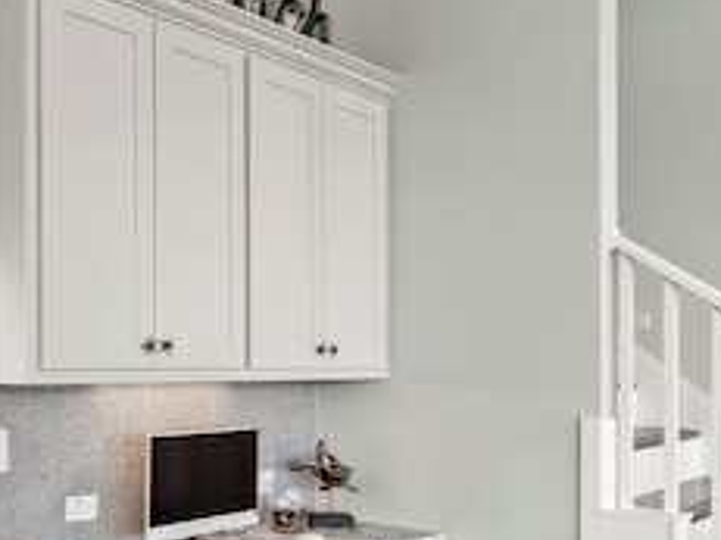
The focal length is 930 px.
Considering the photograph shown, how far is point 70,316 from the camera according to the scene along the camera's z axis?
2.38 meters

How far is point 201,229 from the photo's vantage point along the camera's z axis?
280cm

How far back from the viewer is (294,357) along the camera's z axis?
3.07 meters

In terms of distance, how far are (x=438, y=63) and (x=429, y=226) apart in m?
0.58

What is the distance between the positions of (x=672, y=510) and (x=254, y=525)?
1.39 m

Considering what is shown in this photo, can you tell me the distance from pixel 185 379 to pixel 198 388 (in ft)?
1.80

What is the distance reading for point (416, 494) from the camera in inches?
132

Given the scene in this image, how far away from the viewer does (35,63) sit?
2.36 metres

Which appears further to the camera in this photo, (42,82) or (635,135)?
(635,135)

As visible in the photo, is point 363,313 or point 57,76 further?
point 363,313

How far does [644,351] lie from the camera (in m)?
4.27

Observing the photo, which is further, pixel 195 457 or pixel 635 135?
pixel 635 135

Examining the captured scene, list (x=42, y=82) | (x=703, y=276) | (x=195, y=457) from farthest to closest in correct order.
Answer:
(x=703, y=276)
(x=195, y=457)
(x=42, y=82)

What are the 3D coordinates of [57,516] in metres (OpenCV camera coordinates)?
(-0.91, 0.74, 2.63)

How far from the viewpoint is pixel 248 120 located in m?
2.99

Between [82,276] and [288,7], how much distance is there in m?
1.36

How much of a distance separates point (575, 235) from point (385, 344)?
31.0 inches

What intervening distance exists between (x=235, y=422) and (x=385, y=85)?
1.35m

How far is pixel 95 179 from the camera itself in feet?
8.17

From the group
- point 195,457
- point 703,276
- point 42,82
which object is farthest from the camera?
point 703,276

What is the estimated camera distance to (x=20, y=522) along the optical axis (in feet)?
8.29

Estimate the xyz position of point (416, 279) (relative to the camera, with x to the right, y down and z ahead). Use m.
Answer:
(0.19, 0.05, 3.47)

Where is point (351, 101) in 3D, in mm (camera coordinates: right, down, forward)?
(-52, -580, 3432)
